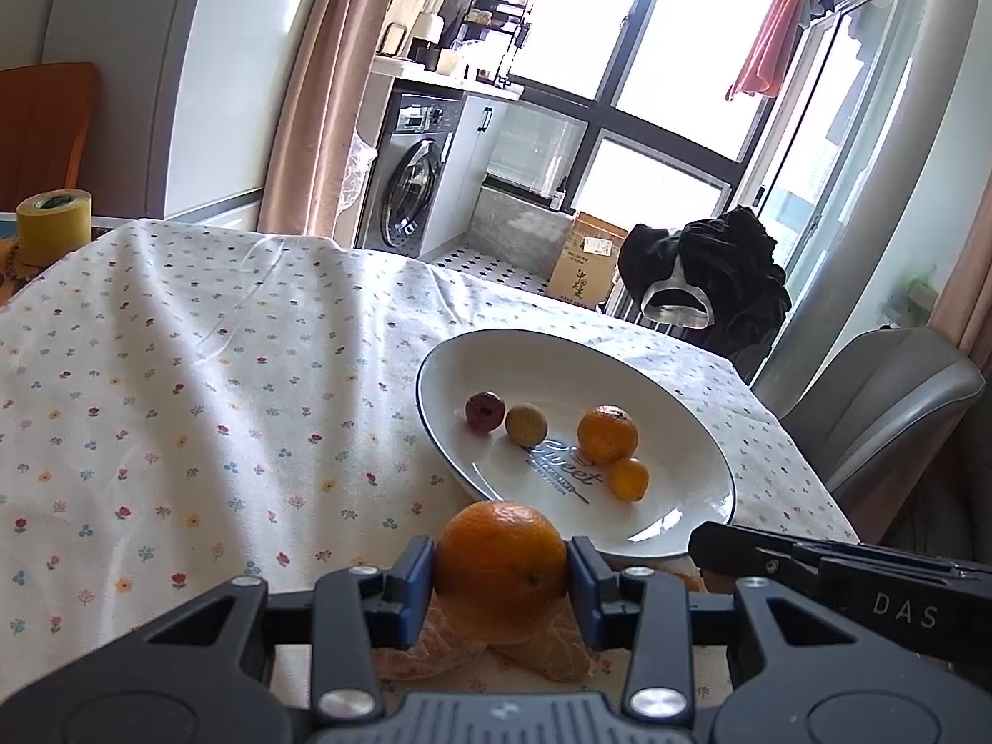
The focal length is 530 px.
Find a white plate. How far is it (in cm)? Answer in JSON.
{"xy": [550, 372], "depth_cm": 38.8}
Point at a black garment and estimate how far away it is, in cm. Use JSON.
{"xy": [725, 256], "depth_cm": 117.0}
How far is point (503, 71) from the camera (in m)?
2.319
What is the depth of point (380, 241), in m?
1.817
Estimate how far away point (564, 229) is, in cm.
275.7
